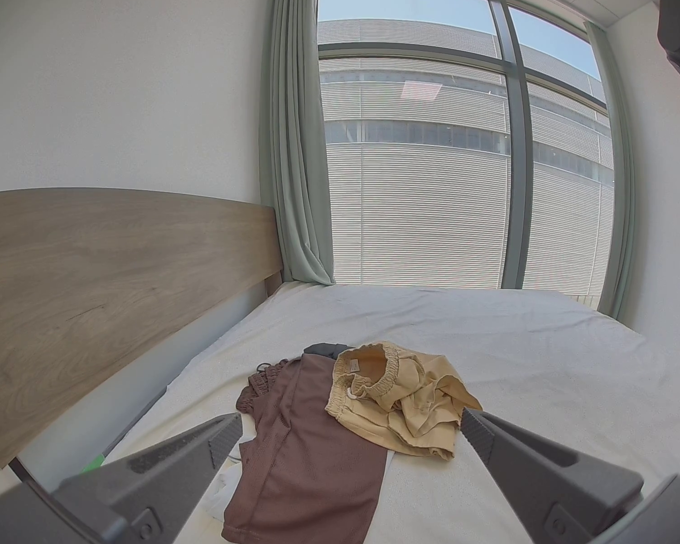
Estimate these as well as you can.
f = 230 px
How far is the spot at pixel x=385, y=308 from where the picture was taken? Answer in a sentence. The camera's distance to the spot at pixel x=385, y=308 comes out to 102.8 centimetres.
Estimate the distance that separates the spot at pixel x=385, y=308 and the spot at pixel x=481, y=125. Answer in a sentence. The actual distance between the spot at pixel x=385, y=308 and the spot at pixel x=481, y=125 is close to 146.3 centimetres.
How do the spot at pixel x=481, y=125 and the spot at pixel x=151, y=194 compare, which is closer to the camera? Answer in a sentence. Of the spot at pixel x=481, y=125 and the spot at pixel x=151, y=194, the one in front from the camera's view is the spot at pixel x=151, y=194.
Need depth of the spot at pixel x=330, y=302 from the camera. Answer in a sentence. Measured from the camera, the spot at pixel x=330, y=302 is 110.2 centimetres away.
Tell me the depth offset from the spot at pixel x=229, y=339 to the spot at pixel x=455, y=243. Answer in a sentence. Depth-wise, the spot at pixel x=455, y=243 exceeds the spot at pixel x=229, y=339 by 79.0 centimetres.
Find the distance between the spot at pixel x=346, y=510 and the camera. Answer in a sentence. From the viewpoint of this photo, the spot at pixel x=346, y=510 is 22.0 centimetres away.
